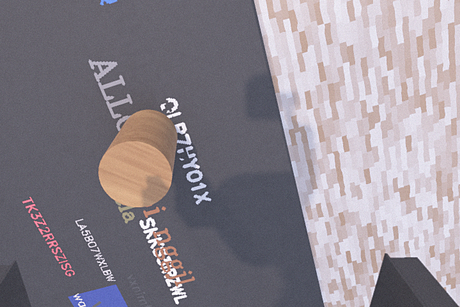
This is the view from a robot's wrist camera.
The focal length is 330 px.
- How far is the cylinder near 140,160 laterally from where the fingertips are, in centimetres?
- Something like 3.0 cm left.
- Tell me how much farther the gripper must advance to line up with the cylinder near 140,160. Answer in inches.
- About 3.8 in, forward only.
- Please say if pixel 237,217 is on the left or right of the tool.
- Right, as far as I can tell.
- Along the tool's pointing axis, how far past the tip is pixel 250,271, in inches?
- Approximately 5.9 in.
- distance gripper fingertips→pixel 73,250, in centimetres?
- I'd put it at 21.9 cm.
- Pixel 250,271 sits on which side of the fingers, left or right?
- Going by the photo, right.
